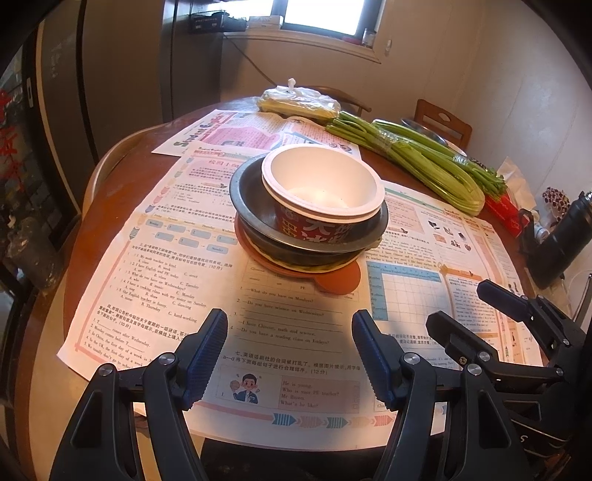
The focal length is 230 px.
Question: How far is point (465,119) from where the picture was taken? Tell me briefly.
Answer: Close to 958 mm.

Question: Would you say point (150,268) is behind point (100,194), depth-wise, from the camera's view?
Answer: no

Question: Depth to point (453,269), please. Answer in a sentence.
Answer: I'd estimate 261 mm.

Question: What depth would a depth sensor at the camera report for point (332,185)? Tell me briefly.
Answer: About 233 mm.

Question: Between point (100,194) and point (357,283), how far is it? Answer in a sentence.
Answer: They're about 371 mm apart.

